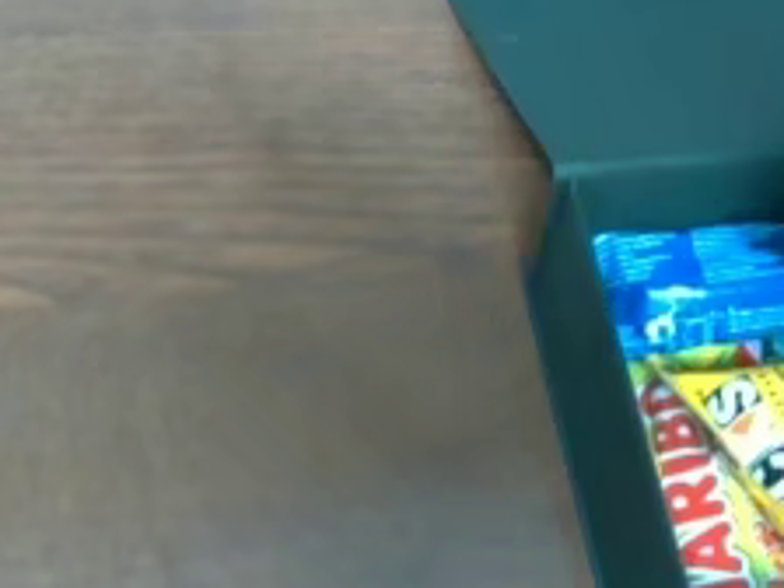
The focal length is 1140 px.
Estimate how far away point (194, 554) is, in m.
0.419
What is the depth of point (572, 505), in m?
0.442
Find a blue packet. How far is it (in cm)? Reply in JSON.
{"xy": [726, 285], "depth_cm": 44.4}
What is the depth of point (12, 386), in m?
0.442
